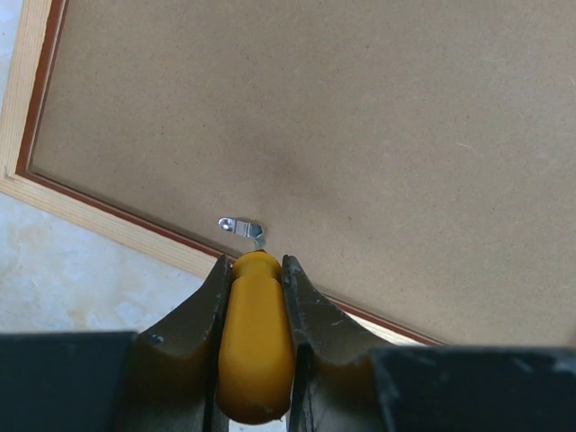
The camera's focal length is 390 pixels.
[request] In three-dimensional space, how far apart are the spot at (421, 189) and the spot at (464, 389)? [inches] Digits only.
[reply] 6.8
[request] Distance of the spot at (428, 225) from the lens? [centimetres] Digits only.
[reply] 19.9
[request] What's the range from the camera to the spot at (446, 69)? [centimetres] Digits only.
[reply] 18.2
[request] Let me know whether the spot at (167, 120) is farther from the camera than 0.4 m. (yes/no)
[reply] no
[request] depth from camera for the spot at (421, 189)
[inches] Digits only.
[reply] 7.7
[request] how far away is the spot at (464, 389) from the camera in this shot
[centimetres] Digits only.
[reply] 3.3
